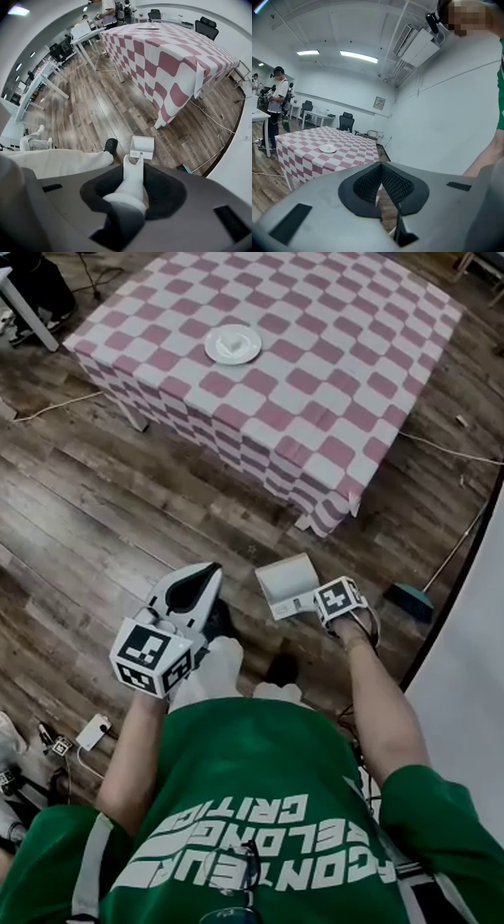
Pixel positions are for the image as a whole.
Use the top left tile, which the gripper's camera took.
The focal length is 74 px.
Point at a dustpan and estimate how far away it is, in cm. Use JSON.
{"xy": [142, 147], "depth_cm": 76.8}
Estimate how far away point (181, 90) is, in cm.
19.8
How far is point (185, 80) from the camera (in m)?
0.167
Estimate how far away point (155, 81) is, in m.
0.303
